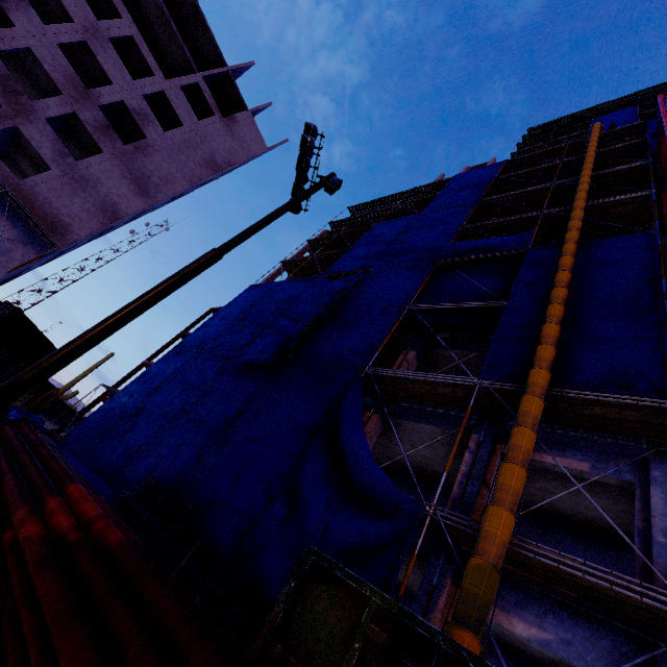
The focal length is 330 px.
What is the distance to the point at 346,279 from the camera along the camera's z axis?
63.4 ft

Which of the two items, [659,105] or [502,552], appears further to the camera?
[659,105]

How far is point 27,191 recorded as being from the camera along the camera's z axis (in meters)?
22.8

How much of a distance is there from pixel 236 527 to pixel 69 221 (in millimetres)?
26579

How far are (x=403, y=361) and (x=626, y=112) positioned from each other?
44.3m

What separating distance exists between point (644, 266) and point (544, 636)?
10.7 metres

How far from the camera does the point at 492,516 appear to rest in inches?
222

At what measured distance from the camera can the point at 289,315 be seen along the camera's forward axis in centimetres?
1834

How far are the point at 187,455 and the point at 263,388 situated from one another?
146 inches

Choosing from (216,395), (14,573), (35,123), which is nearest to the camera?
(14,573)

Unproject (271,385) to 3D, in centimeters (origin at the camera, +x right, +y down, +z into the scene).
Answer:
(-259, 215, 1392)

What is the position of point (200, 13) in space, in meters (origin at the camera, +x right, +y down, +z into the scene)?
(-12.74, -30.72, 31.97)

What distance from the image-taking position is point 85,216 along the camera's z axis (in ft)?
82.9

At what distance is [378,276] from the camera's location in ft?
60.0

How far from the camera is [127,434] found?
1559 cm

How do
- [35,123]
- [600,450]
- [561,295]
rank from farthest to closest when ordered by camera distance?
1. [35,123]
2. [561,295]
3. [600,450]

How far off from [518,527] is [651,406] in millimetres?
6498

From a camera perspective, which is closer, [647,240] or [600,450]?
[600,450]

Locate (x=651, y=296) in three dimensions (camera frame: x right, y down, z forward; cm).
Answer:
(908, -106, 952)

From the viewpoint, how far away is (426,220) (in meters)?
22.5

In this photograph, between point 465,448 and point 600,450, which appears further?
point 465,448

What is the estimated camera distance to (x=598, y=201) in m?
15.3

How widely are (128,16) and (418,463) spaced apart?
3958cm
